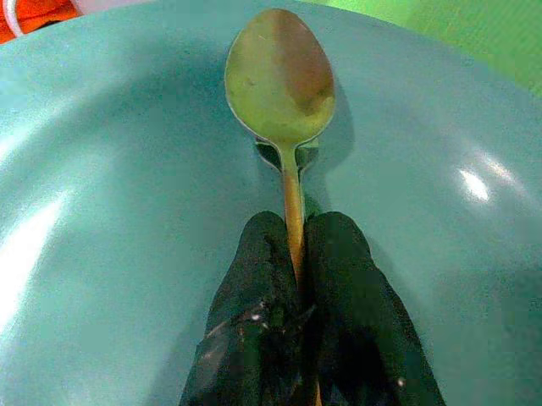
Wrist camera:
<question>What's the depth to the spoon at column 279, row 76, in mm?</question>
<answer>From the viewpoint of this photo, the spoon at column 279, row 76 is 112 millimeters away.</answer>
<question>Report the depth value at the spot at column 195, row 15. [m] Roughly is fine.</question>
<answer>The spot at column 195, row 15 has a depth from the camera of 0.11 meters.</answer>
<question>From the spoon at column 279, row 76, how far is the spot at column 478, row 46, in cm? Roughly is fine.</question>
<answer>The straight-line distance between the spoon at column 279, row 76 and the spot at column 478, row 46 is 8 centimeters.</answer>
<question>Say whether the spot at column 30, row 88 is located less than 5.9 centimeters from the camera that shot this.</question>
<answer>no</answer>
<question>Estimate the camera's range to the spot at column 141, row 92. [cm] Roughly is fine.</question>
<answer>Along the camera's viewing axis, the spot at column 141, row 92 is 11 centimeters out.</answer>
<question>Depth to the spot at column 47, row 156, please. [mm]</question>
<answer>Relative to the camera, the spot at column 47, row 156 sits at a depth of 102 millimeters.</answer>
